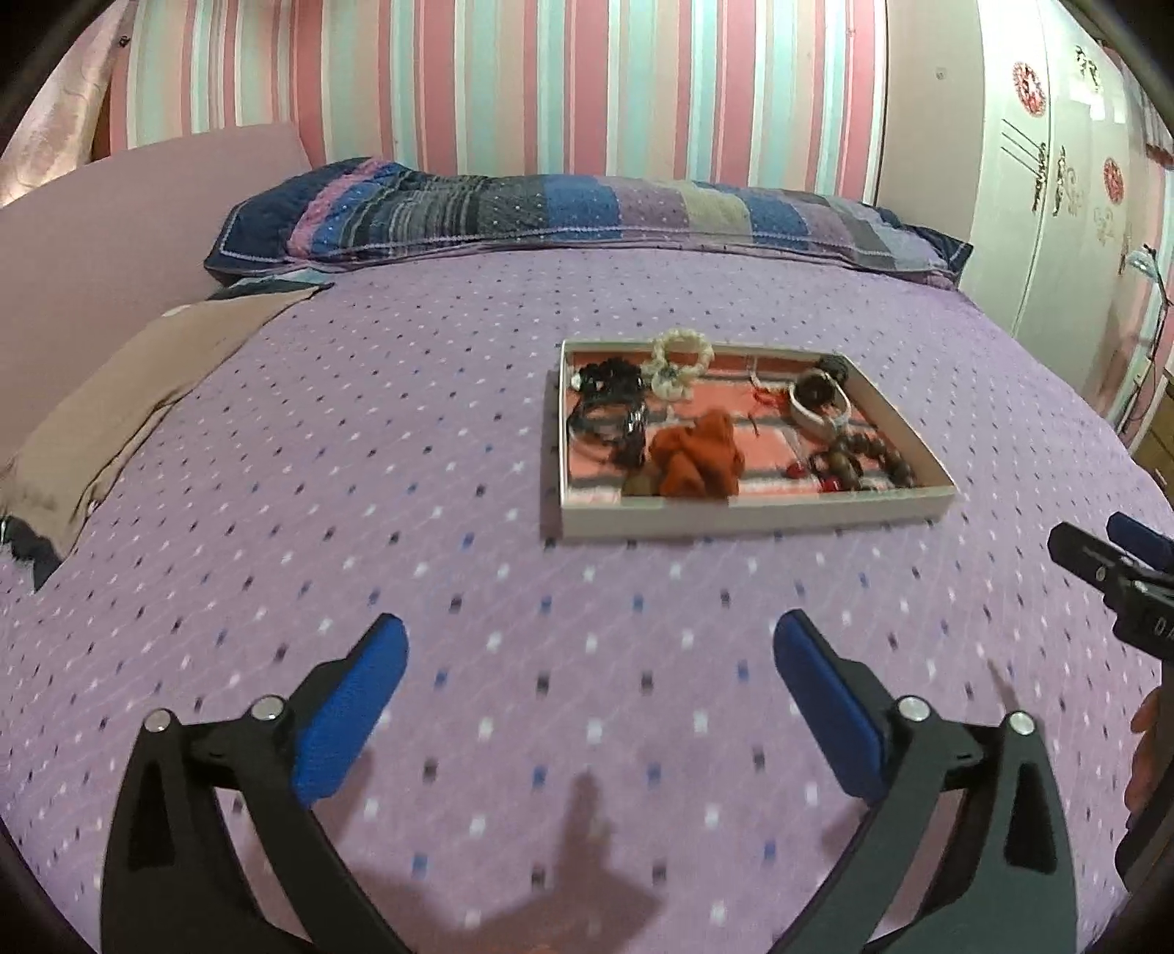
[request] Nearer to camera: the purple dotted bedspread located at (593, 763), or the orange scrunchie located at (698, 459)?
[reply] The purple dotted bedspread
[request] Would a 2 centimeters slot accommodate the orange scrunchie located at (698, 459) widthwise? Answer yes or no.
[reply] No
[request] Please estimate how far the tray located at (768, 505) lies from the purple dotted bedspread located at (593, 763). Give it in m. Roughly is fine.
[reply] 0.19 meters
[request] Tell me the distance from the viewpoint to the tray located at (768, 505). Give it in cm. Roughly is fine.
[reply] 28 centimeters
